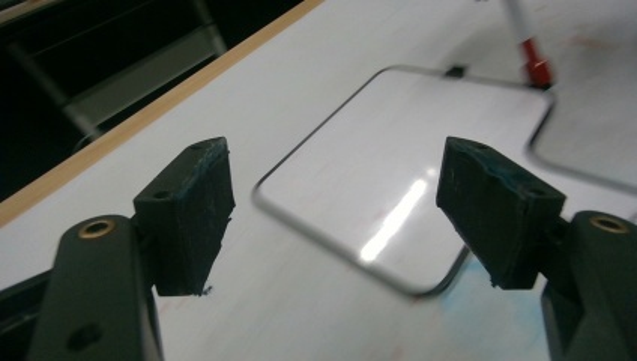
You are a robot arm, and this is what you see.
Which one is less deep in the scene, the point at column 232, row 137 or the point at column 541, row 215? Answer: The point at column 541, row 215 is closest.
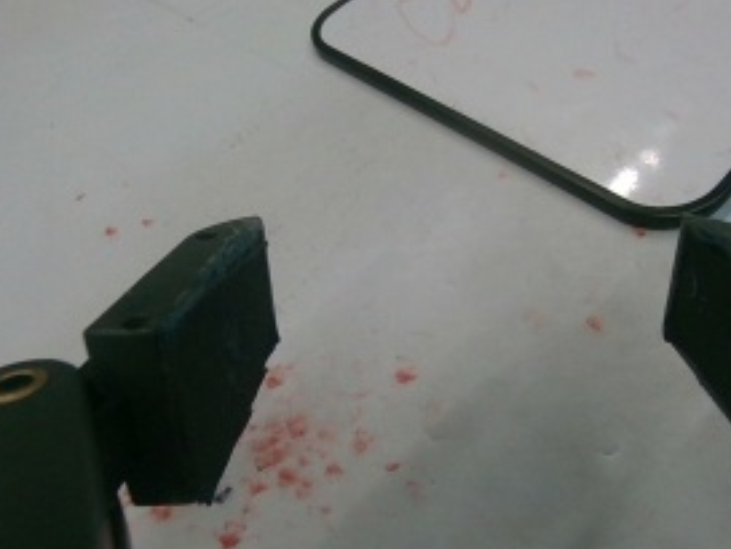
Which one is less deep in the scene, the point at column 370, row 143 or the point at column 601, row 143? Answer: The point at column 601, row 143 is closest.
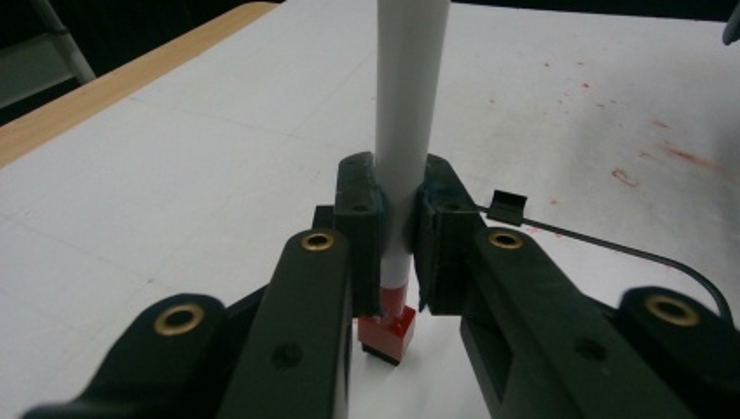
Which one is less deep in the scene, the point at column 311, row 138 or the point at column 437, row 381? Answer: The point at column 437, row 381 is closest.
